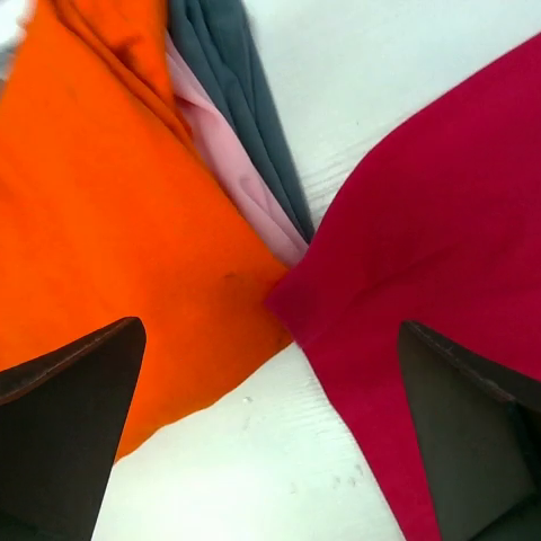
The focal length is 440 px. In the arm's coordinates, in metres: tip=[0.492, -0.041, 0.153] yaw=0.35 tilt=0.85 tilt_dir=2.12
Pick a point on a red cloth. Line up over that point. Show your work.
Red cloth: at (491, 225)
Spot straight below the gripper: (301, 308)
Gap right in the image ~ 0.092 m
Gap up in the image ~ 0.040 m
Image right, in the arm's axes = (cos(yaw), sin(yaw)) = (cos(0.35), sin(0.35)) = (0.939, 0.343)
Image up, in the arm's axes = (-sin(yaw), cos(yaw)) = (-0.343, 0.939)
Move = gap right * image right + gap up * image up = 0.092 * (0.939, 0.343) + 0.040 * (-0.343, 0.939) = (0.073, 0.069) m
New position = tip + move = (0.492, -0.041) + (0.073, 0.069) = (0.565, 0.028) m
Distance to move = sqrt(0.073**2 + 0.069**2) = 0.100 m
Lined up before moving (within 0.02 m)? 0.100 >= 0.02, so no
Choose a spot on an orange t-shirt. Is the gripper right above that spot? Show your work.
Orange t-shirt: at (81, 216)
Spot straight below the gripper: (301, 308)
Gap right in the image ~ -0.106 m
Gap up in the image ~ 0.043 m
Image right, in the arm's axes = (cos(yaw), sin(yaw)) = (cos(0.35), sin(0.35)) = (0.939, 0.343)
Image up, in the arm's axes = (-sin(yaw), cos(yaw)) = (-0.343, 0.939)
Move = gap right * image right + gap up * image up = -0.106 * (0.939, 0.343) + 0.043 * (-0.343, 0.939) = (-0.114, 0.004) m
New position = tip + move = (0.492, -0.041) + (-0.114, 0.004) = (0.378, -0.037) m
Distance to move = sqrt((-0.114)**2 + 0.004**2) = 0.114 m
Lined up (within 0.02 m)? 0.114 >= 0.02, so no
